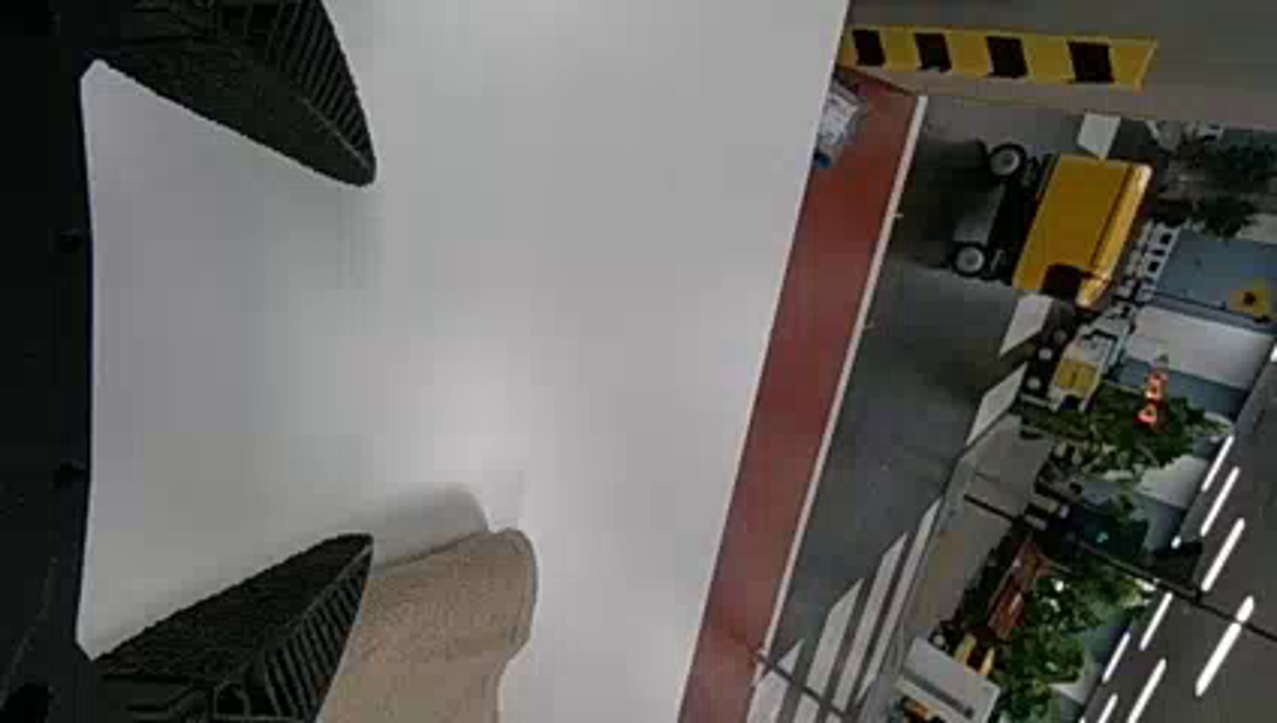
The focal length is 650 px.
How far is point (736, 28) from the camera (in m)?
0.351
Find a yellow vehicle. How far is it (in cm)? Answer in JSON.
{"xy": [1052, 221], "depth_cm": 336.0}
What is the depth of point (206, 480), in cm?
22.1
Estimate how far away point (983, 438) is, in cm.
643.6
